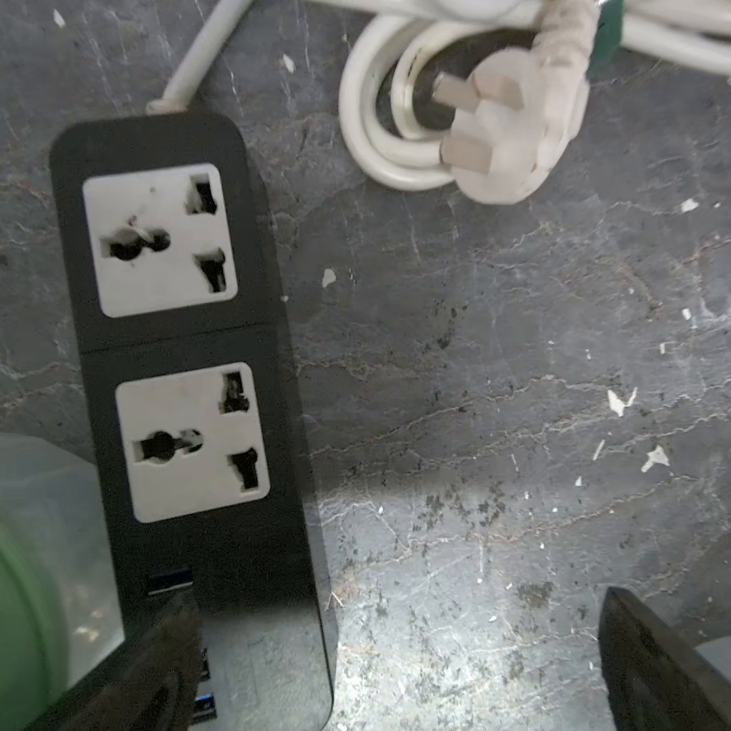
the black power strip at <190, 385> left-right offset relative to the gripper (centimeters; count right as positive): -5.4
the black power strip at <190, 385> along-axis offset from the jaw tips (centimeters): 3.8
